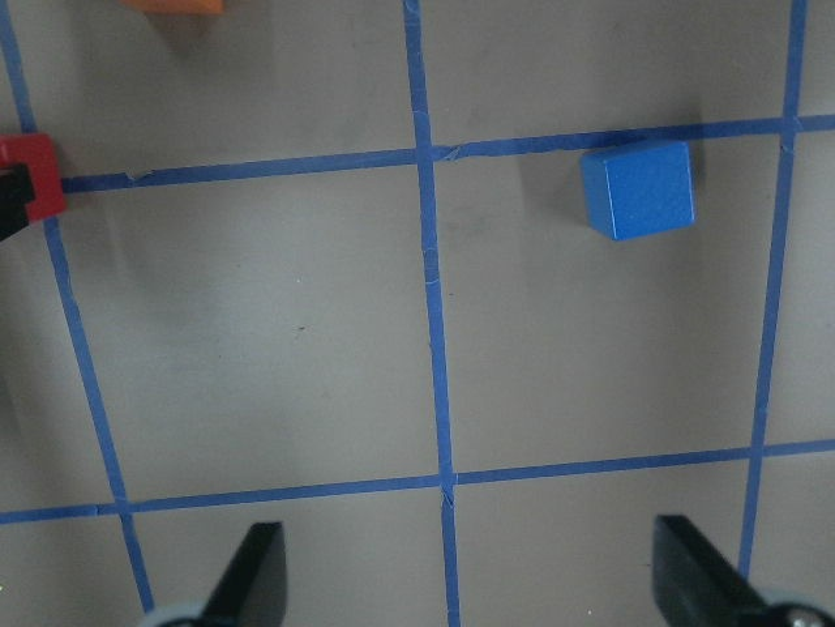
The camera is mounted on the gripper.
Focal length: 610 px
> Would 'it's to the right of the red block at pixel [33, 150]' be a correct hint for locating the blue block at pixel [639, 186] in this photo?
yes
> If this image were projected onto a thin translucent screen, which side of the blue block at pixel [639, 186] would the red block at pixel [33, 150] seem to be on, right or left, to someone standing beside the projector?
left
